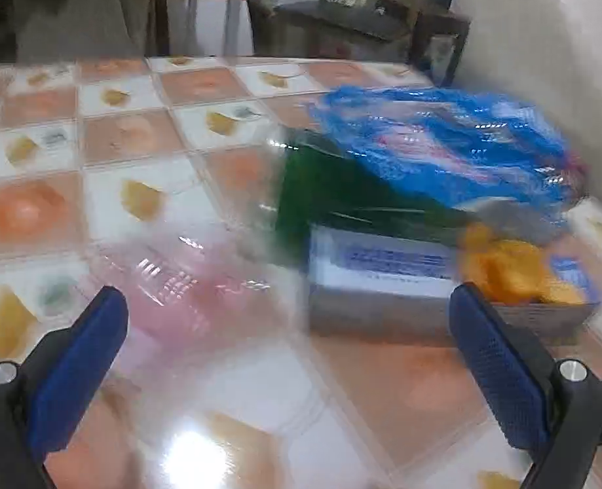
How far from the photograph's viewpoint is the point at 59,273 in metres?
0.222

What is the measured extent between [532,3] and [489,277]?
1799 millimetres

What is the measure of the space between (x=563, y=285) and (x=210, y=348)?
0.224 meters

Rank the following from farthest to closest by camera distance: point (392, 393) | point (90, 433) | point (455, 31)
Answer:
1. point (455, 31)
2. point (392, 393)
3. point (90, 433)

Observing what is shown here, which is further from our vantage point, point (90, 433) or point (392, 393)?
point (392, 393)

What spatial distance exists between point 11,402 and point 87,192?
0.256 metres

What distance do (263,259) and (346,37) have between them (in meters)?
1.031

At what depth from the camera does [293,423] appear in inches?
7.42

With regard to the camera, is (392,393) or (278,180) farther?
(278,180)

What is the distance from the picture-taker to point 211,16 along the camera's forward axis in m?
1.546

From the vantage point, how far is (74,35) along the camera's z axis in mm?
1030

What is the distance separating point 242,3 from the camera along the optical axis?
159.1cm

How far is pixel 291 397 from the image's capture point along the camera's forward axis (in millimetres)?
199

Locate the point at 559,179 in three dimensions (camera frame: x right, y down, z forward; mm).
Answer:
(202, -43, 265)

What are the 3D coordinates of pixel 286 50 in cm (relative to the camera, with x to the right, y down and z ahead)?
(-5.6, -78.3, 150.1)

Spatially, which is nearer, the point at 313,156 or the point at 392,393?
the point at 392,393

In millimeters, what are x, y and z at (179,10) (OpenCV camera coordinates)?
(-532, -998, 1470)

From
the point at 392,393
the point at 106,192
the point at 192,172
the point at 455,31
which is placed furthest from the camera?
the point at 455,31

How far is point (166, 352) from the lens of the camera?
0.203 metres

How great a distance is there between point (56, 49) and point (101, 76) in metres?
0.841

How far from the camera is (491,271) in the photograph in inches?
7.95

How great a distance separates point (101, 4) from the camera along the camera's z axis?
107.8cm

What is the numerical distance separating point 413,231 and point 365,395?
0.367ft
